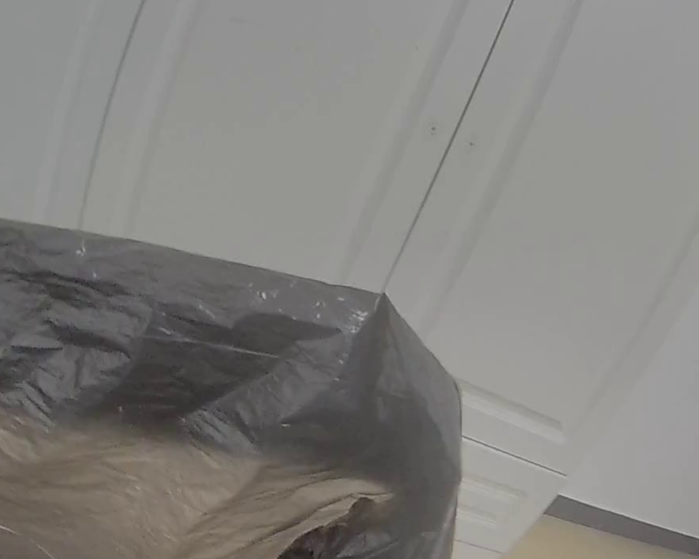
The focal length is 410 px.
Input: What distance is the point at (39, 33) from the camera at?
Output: Approx. 16.6 inches.
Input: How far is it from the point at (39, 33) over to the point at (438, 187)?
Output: Approx. 21.6 inches.
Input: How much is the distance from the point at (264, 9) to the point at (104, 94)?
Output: Approx. 8.5 inches.
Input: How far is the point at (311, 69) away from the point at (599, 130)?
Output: Approx. 13.4 inches.
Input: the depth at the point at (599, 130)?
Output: Approx. 17.9 inches.
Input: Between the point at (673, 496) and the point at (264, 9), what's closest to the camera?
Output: The point at (264, 9).
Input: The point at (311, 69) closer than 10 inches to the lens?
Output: Nope.
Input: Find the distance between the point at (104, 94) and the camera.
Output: Approx. 17.4 inches.
